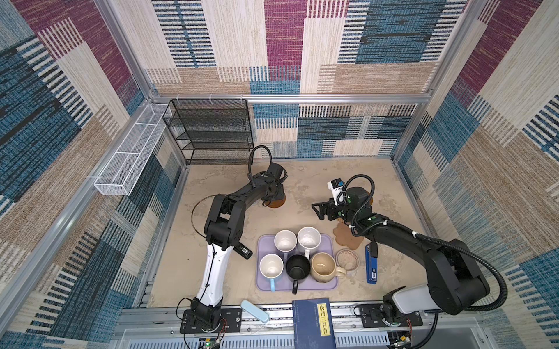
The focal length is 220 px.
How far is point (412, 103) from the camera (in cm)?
101.4
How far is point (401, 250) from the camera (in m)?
0.56
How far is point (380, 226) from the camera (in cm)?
62.1
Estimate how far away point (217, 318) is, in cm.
67.8
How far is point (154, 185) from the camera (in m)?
0.99
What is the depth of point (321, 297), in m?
0.79
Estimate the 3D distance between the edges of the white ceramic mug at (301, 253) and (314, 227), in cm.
11.3
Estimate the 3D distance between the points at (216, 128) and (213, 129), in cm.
1.7
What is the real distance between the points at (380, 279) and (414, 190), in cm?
51.8
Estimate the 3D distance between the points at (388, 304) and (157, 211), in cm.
97.8
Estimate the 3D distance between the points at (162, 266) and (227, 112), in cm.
72.2
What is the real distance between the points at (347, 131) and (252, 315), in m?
0.92
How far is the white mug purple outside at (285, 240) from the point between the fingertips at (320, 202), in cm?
21.1
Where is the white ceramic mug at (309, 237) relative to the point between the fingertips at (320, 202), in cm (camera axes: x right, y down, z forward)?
-4.4, 14.6, 1.9
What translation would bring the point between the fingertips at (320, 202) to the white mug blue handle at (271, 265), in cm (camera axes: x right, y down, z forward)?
-19.8, 23.9, -4.5
